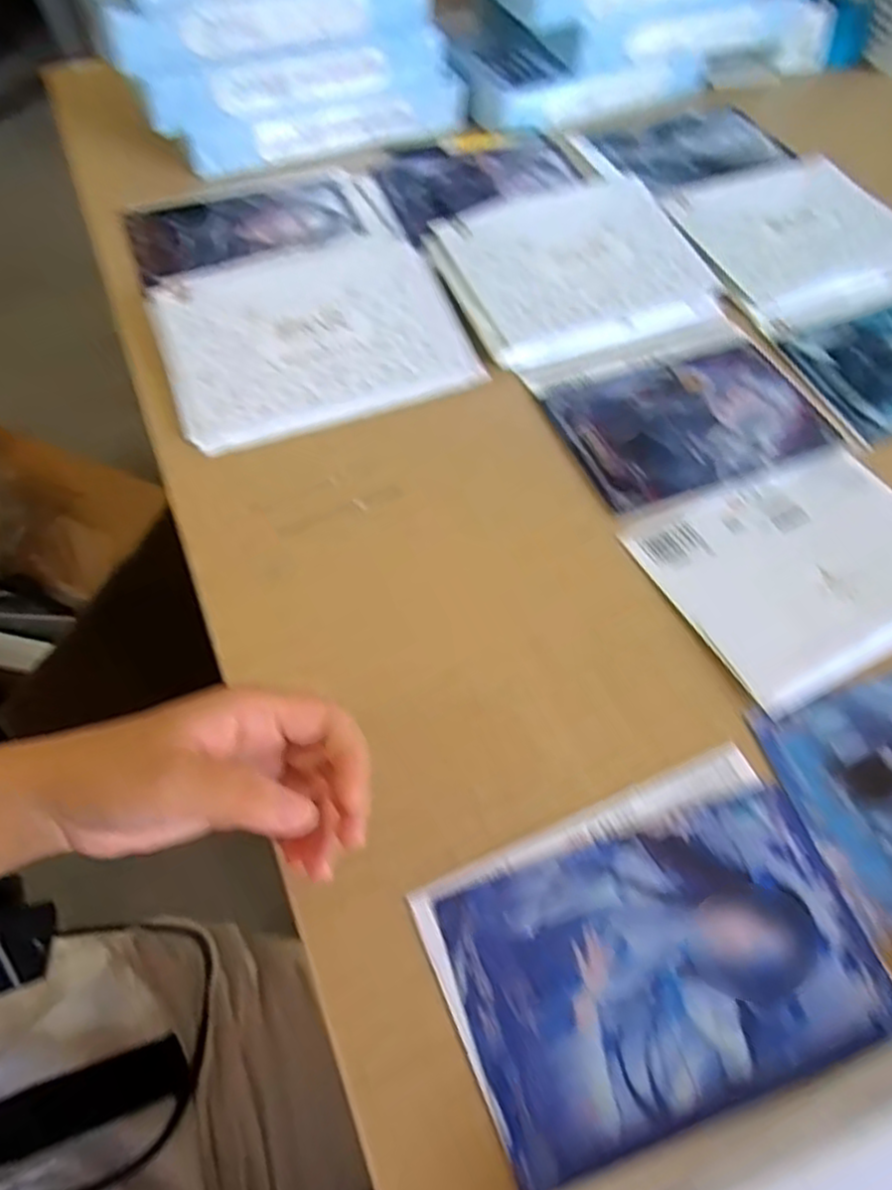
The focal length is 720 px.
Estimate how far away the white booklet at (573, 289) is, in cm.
52.1
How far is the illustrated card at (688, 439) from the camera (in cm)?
47.3
